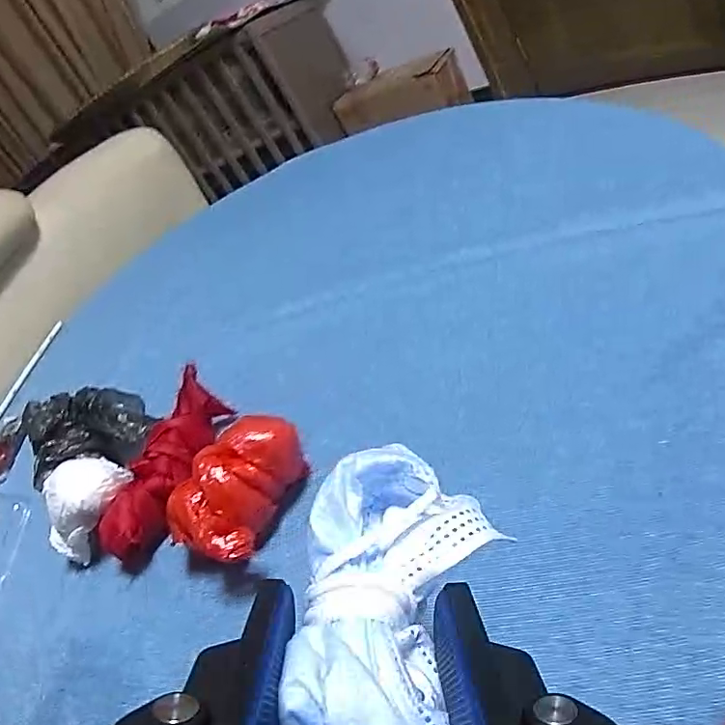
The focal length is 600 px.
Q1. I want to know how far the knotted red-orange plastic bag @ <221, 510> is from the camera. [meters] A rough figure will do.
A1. Roughly 0.25 meters.

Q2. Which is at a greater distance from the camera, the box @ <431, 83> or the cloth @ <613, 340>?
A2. The box.

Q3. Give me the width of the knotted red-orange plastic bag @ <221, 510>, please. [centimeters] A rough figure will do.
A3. Roughly 4 centimeters.

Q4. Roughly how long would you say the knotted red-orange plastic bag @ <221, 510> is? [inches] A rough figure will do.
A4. Roughly 3 inches.

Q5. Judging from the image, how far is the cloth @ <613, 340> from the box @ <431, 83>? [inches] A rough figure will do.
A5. Roughly 81 inches.

